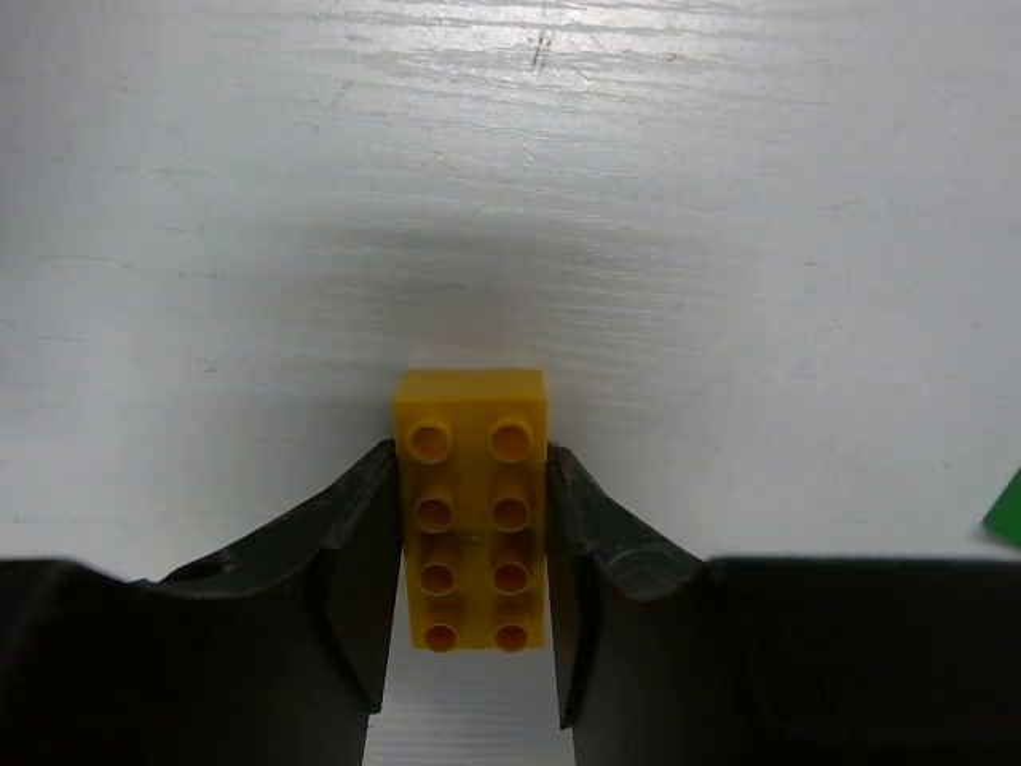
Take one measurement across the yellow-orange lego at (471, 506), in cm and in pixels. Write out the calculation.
True size ≈ 6.5 cm
Edge pixels: (471, 371), (471, 647)
Size in the image = 647 − 371 = 276 px
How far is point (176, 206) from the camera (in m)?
0.132
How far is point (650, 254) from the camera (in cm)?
13.6
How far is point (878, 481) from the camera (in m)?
0.156
